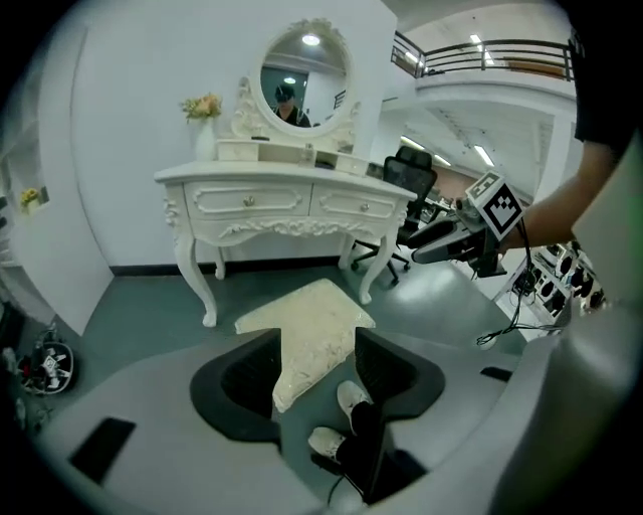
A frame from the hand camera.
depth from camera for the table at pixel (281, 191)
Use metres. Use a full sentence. In camera coordinates, the table at pixel (281, 191) has a depth of 0.454 m.
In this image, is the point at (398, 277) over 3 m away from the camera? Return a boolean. false
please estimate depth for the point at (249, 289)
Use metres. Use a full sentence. The range from the camera to the point at (249, 289) is 0.970 m.
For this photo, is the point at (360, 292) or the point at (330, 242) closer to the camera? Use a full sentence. In the depth comparison of the point at (360, 292) and the point at (330, 242), the closer one is the point at (360, 292).
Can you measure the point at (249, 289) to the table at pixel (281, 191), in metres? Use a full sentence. The estimated distance from the table at pixel (281, 191) to the point at (249, 289) is 0.769 m.
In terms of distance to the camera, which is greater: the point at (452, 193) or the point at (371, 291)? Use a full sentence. Of the point at (452, 193) and the point at (371, 291), the more remote from the camera is the point at (452, 193).
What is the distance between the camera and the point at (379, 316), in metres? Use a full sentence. The range from the camera to the point at (379, 316) is 0.977 m.
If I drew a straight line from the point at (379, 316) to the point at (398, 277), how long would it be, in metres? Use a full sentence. As the crow flies, the point at (379, 316) to the point at (398, 277) is 0.468 m.
